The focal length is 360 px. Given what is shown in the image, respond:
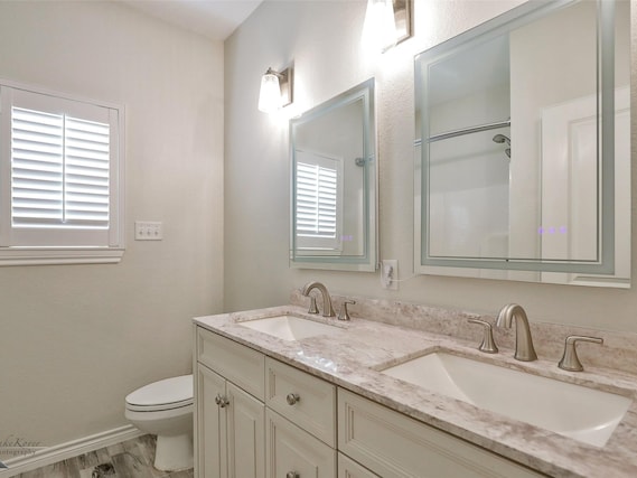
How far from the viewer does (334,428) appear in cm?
86

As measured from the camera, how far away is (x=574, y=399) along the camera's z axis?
2.59ft

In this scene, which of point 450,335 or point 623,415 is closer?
point 623,415

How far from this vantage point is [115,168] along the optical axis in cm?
208

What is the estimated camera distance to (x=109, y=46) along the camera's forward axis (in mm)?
2091

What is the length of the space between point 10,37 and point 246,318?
1881mm

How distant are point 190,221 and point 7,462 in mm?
1559

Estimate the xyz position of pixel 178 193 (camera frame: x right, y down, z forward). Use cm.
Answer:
(-93, -30, 235)

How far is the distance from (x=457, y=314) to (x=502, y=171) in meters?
0.46

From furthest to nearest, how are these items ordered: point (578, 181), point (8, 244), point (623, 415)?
point (8, 244) → point (578, 181) → point (623, 415)

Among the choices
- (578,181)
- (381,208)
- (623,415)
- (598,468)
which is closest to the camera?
(598,468)

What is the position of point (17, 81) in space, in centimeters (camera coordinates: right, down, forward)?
(-155, -81, 180)

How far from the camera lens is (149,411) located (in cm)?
171

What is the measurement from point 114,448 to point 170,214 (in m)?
1.41

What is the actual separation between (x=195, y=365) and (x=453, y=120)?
1429 millimetres

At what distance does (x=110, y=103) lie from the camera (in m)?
2.07

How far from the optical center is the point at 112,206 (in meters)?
2.06

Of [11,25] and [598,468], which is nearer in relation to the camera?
[598,468]

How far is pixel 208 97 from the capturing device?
2.48 metres

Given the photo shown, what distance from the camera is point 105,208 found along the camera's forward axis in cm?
204

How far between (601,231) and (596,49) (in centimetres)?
45

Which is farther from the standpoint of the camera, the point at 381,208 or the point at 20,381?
the point at 20,381

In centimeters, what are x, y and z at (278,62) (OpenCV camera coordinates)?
(-23, -101, 202)
